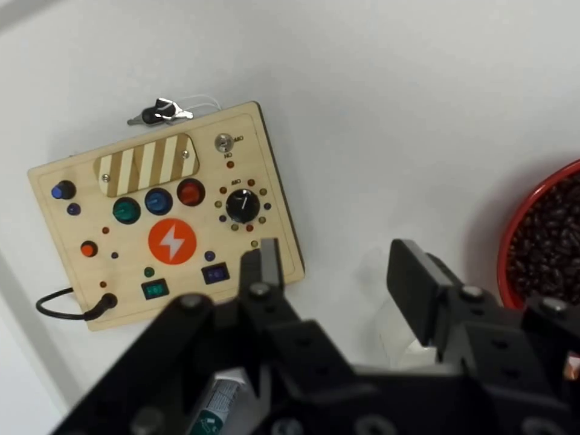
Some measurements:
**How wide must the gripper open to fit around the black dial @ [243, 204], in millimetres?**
approximately 26 millimetres

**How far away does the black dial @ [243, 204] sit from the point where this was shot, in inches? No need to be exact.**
approximately 14 inches

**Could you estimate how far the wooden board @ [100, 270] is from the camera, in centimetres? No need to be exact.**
approximately 38 centimetres

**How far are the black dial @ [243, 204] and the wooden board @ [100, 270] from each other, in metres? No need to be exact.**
approximately 0.14 metres

